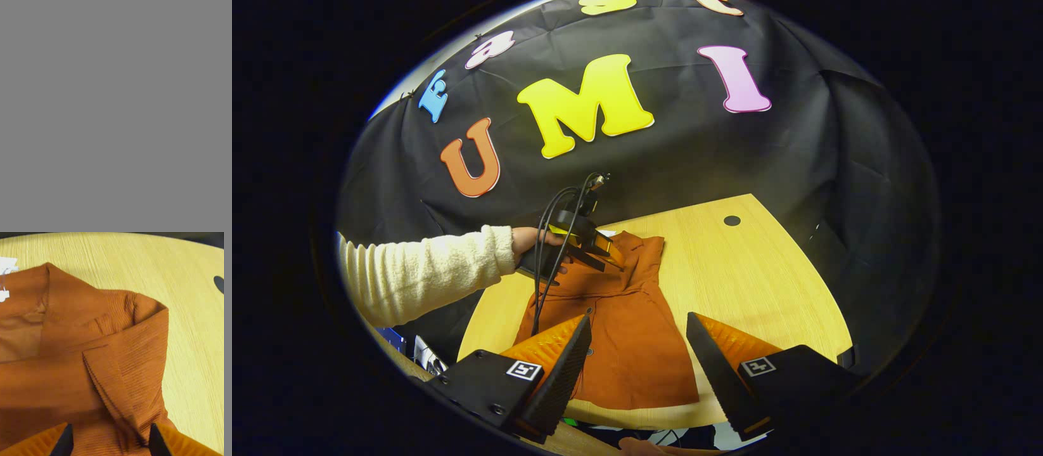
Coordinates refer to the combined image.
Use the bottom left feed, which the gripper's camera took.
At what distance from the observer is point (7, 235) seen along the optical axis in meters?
0.203

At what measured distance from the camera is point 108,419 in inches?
7.39

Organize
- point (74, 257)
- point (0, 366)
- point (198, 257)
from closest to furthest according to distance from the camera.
point (0, 366) → point (74, 257) → point (198, 257)

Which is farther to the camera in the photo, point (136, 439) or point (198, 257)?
point (198, 257)

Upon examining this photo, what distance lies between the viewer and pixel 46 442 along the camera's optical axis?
105 mm

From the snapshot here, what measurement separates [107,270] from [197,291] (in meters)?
0.157

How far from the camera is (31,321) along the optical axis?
193 mm

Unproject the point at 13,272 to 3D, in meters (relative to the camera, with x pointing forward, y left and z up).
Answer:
(0.199, 0.119, 0.099)

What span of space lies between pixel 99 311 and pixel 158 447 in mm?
169

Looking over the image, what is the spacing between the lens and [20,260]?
0.212 meters

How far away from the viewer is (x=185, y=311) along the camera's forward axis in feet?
0.898

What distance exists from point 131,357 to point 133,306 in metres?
0.072

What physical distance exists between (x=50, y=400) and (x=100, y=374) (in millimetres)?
61

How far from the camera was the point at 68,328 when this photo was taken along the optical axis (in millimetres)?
204

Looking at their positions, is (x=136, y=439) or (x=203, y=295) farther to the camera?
(x=203, y=295)

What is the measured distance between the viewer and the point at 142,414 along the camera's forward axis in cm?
19.5

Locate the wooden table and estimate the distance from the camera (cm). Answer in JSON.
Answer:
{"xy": [215, 370], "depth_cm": 25.8}

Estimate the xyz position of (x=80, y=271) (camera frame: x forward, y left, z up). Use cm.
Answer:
(23.7, 4.2, 10.8)
